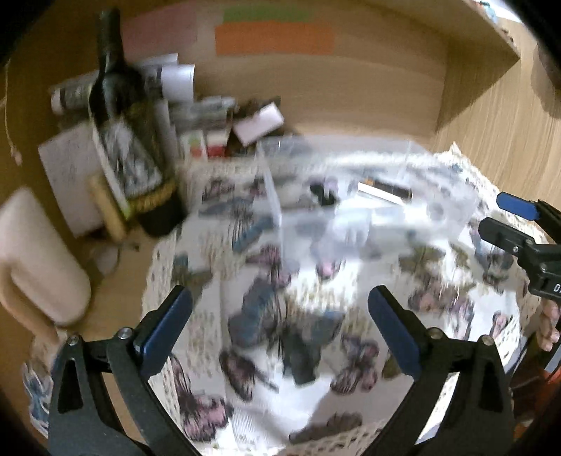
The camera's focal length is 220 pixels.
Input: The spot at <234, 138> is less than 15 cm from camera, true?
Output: No
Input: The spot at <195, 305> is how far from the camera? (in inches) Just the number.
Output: 6.8
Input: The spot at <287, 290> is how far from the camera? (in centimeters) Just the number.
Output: 18.7
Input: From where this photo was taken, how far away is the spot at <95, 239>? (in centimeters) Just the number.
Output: 24.2
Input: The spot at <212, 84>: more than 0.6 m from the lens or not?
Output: No
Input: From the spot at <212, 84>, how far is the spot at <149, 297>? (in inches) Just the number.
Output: 13.0
